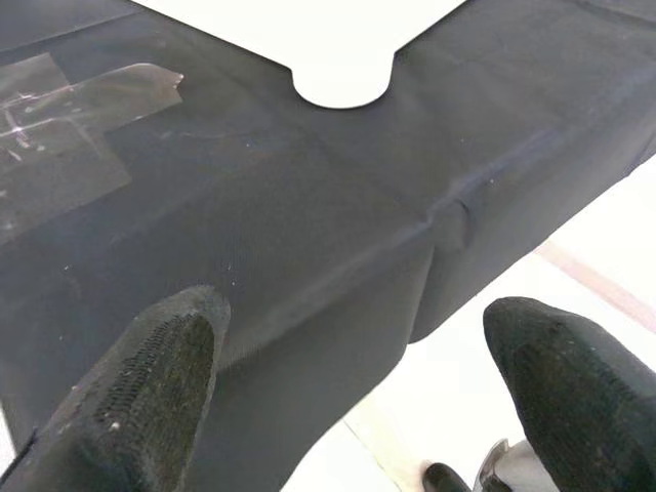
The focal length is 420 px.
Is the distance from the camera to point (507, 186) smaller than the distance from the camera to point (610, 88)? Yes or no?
yes
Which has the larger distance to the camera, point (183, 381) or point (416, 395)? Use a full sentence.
Of point (183, 381) and point (416, 395), the one with the larger depth is point (416, 395).
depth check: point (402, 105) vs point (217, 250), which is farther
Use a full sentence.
Between point (402, 105) and point (217, 250), the object deeper in the scene is point (402, 105).
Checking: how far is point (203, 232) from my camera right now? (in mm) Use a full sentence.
The camera is separated from point (203, 232) by 196 mm.
